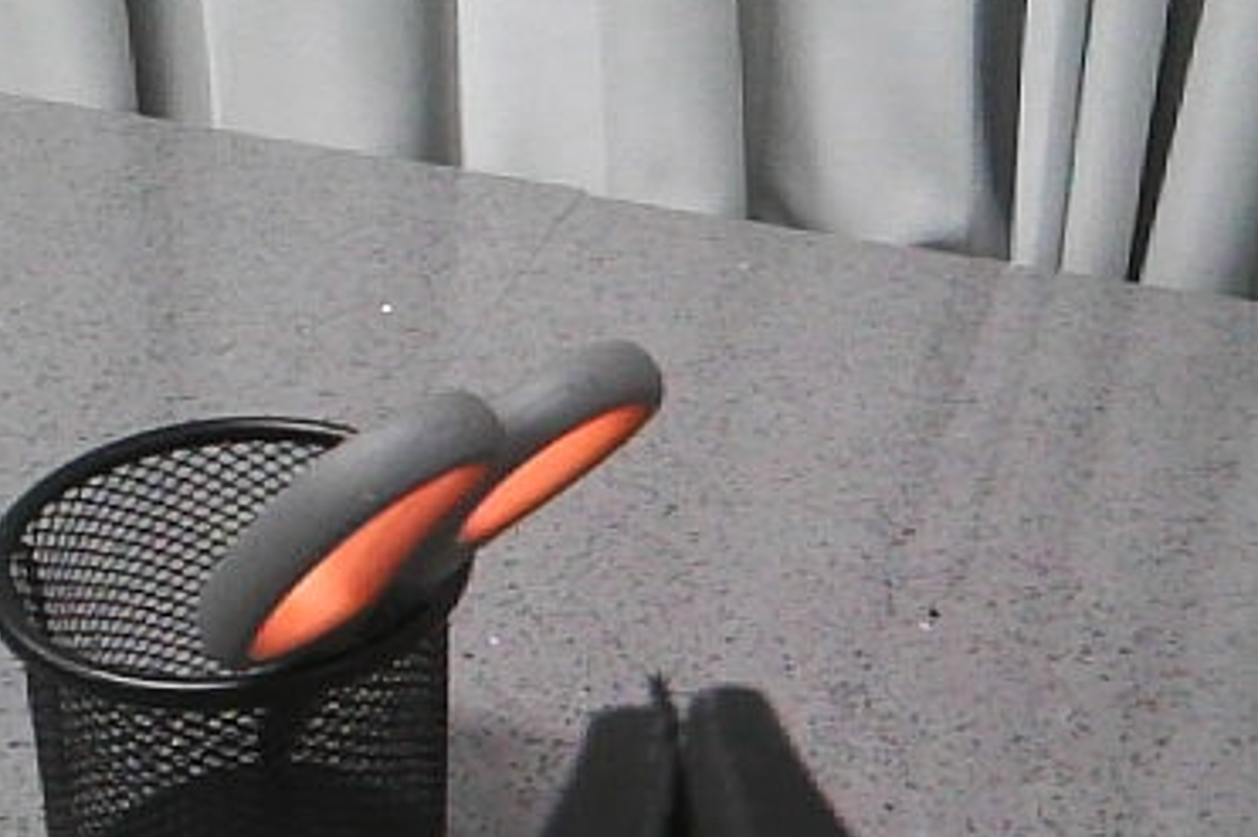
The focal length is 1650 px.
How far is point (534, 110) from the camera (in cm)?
72.9
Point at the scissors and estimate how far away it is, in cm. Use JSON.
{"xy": [418, 493], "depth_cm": 23.8}
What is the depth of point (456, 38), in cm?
73.2
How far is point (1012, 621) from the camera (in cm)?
47.4
